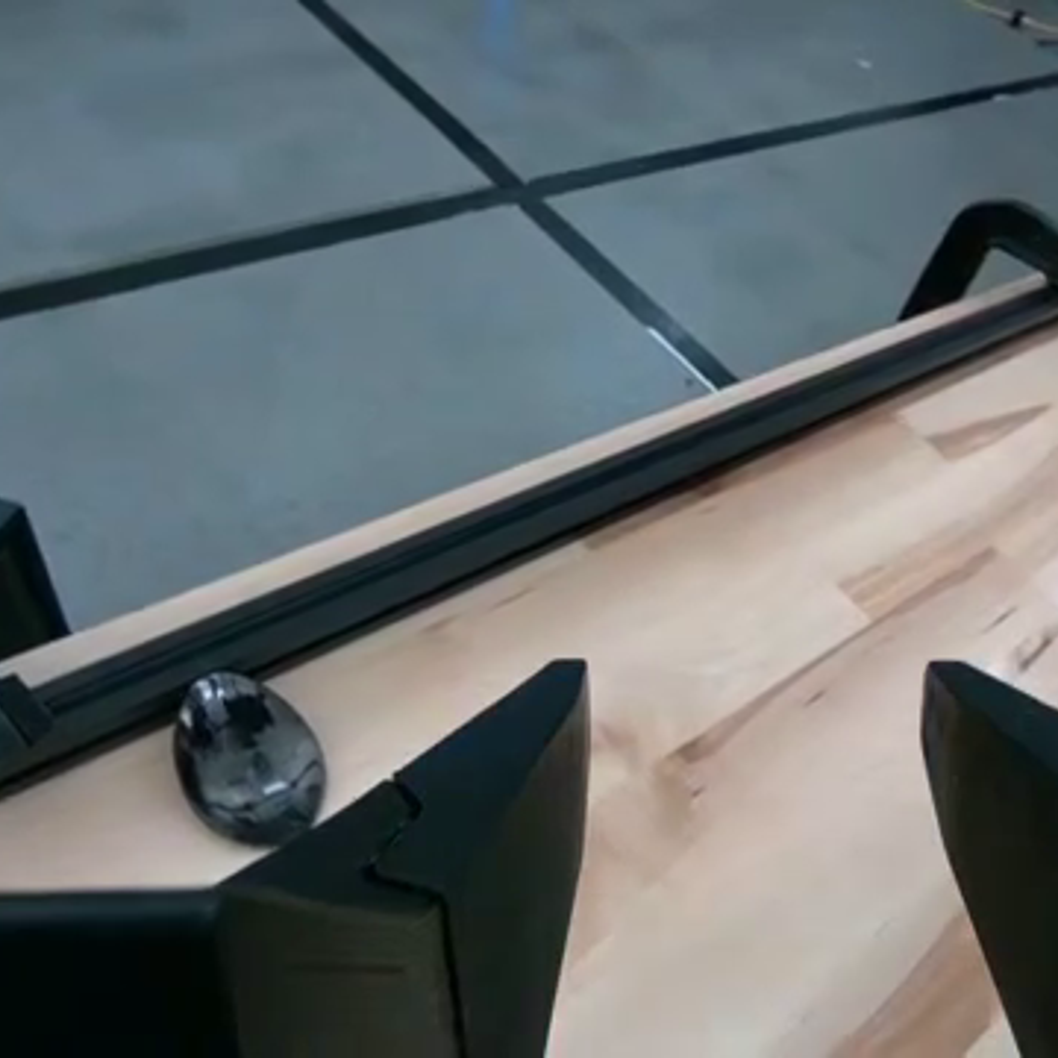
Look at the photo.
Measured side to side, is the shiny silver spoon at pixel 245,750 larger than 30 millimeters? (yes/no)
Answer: Yes
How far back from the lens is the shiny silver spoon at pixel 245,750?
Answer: 272 millimeters
